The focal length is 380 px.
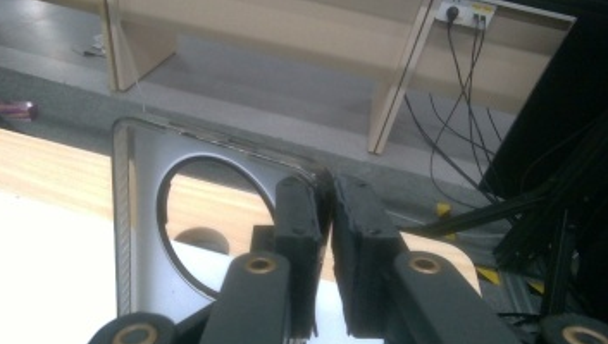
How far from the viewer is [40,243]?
267 millimetres

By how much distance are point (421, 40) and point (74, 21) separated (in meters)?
1.990

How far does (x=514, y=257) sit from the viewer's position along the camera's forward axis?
1.201 meters

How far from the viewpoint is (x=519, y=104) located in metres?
1.383

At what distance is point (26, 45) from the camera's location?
6.032 ft

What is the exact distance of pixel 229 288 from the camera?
0.063m

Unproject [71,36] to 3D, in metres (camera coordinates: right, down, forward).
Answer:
(-1.277, -0.742, 1.995)

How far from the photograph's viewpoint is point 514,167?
1253mm

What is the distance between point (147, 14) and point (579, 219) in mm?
1629

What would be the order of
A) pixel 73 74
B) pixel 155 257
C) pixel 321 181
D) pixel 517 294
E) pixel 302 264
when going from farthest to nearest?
1. pixel 73 74
2. pixel 517 294
3. pixel 155 257
4. pixel 321 181
5. pixel 302 264

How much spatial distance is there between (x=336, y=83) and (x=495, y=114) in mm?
877

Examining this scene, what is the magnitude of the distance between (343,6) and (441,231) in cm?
85.7

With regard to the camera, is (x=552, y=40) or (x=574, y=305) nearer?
(x=574, y=305)

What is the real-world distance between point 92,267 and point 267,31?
134.0cm

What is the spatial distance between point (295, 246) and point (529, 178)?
137.6 cm

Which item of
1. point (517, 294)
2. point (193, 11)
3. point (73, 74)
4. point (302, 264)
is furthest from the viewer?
point (73, 74)

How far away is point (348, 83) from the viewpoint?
2.183 metres

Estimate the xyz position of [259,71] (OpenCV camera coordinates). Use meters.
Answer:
(-0.253, -0.561, 2.091)

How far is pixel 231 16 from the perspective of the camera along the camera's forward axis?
1428 millimetres

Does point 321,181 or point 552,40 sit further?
point 552,40

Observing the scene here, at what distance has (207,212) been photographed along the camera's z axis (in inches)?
13.30

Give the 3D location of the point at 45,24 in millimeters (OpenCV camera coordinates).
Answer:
(-1470, -838, 2061)

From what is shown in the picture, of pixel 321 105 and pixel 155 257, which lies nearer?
pixel 155 257
